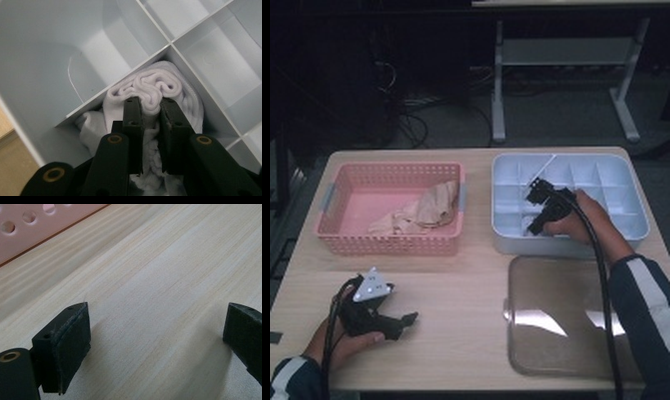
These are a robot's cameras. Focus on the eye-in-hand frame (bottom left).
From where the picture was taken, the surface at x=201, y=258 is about 0.131 m away.
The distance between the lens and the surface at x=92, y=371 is 0.097 m.
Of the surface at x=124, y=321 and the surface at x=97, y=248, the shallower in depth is the surface at x=124, y=321.
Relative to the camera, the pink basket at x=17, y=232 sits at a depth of 0.124 m.
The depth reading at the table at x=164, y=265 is 0.129 m.
